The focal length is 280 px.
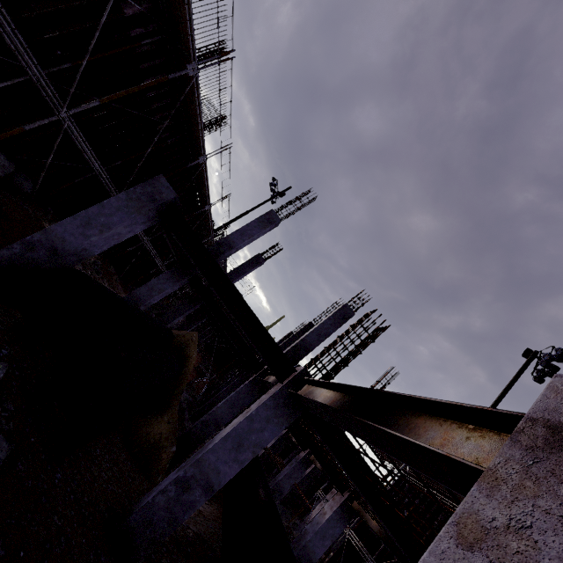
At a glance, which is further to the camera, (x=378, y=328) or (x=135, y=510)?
(x=378, y=328)

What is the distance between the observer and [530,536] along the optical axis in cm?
84

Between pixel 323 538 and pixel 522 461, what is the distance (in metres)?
11.0

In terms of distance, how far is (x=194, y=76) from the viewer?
8805mm

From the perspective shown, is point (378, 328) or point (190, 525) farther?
point (190, 525)

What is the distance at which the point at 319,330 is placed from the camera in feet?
35.7

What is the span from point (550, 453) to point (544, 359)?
21593mm

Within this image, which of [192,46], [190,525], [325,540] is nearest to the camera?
[190,525]

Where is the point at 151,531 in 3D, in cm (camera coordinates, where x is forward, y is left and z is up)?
(432, 199, -384)

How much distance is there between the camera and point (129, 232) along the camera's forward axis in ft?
19.6

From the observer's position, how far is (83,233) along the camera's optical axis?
5371mm

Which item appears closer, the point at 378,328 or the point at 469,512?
the point at 469,512

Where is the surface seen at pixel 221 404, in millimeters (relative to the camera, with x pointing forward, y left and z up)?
(9531, 2040, -4155)

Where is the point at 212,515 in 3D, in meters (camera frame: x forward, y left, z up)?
(9.68, 2.37, -8.03)

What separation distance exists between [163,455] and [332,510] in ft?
19.2

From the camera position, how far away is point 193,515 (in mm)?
9047

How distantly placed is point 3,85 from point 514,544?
11.8 meters

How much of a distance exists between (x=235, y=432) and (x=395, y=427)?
3466 millimetres

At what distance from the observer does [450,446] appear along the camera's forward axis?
5.68 feet

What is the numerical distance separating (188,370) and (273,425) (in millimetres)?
6661

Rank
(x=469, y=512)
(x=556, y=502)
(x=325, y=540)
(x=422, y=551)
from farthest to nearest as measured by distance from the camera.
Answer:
(x=325, y=540) → (x=422, y=551) → (x=469, y=512) → (x=556, y=502)

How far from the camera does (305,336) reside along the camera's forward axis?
1071 centimetres

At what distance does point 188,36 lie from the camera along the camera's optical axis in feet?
25.4
